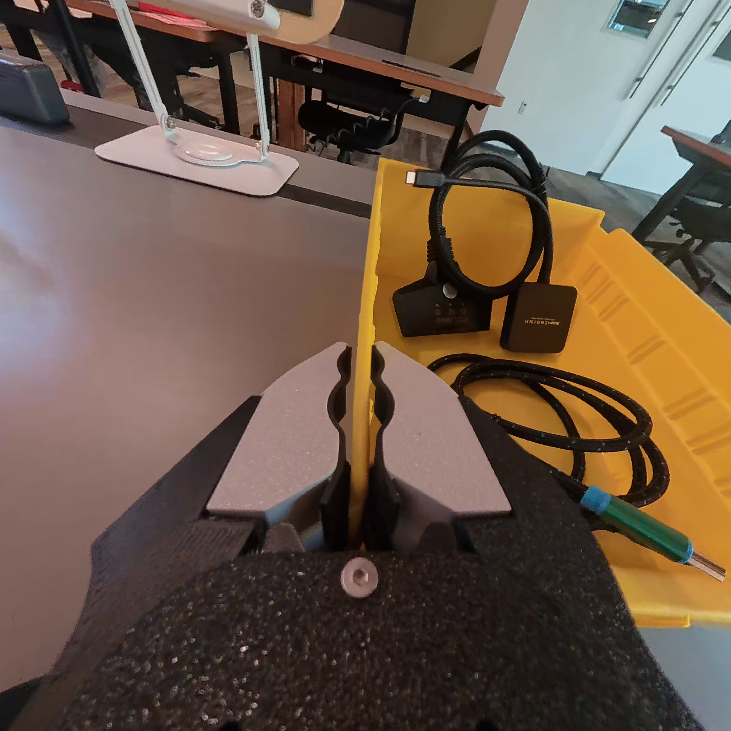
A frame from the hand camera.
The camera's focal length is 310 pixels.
Need depth of the surface at x=420, y=77 from the camera. In centimeters, please. A rough figure will do. Leave out the unit.
=> 122
How far from the camera would you say the surface at x=122, y=151 is in centimeters? A rough figure will do. Leave out the unit.
=> 39
How far does the camera sit from the surface at x=8, y=302 in centimeters? A rough figure will do. Leave out the unit.
=> 22
Hey, which is nearer the camera, the surface at x=408, y=488 or the surface at x=592, y=316?
=> surface at x=408, y=488
How far away from the viewer does the surface at x=630, y=250 sit in centimeters? A rough figure will do. Leave out the unit.
=> 24
How far away does the surface at x=502, y=474 sit from the point where this was shot in centimeters? A rough figure will do. Leave out the unit.
=> 7
What's the as-the-crow-flies distance from the surface at x=408, y=488 to the surface at x=592, y=316 in centimeters? A rough figure will do. Leave out the unit.
=> 27
